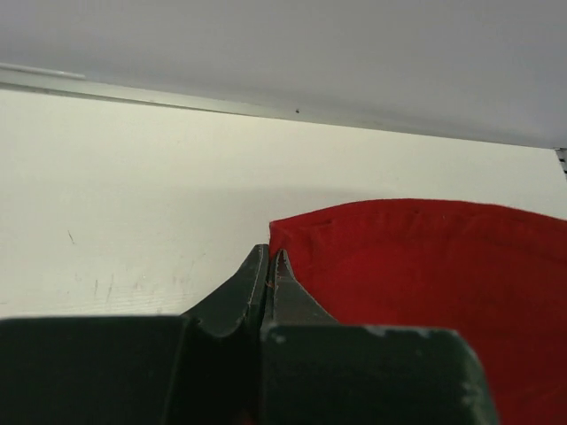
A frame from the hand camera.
- Please tell me the depth of the point at (x=345, y=67) as seen from the camera. [millimeters]
- ~492 millimeters
- How far away from the viewer does the point at (x=166, y=82) sit (millimeters)?
- ~493 millimeters
- From this vantage point, how far off is the point at (x=190, y=124) (millimeters)?
- ~490 millimeters
